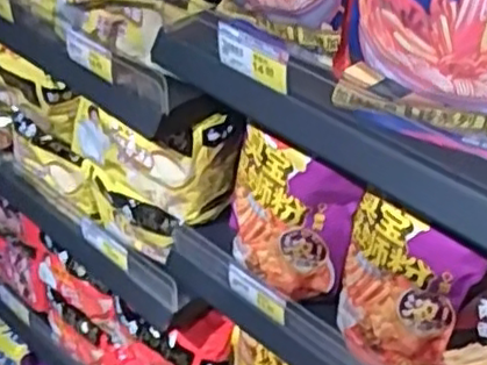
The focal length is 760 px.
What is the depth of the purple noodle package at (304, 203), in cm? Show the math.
Edge pixels: (306, 155), (271, 289)
True span ≈ 13.5 cm
Apparent span = sqrt((306 - 271)^2 + (289 - 155)^2) = 138 px
Distance = focal length * true span / apparent span = 760 * 13.5 / 138 = 74.3 cm
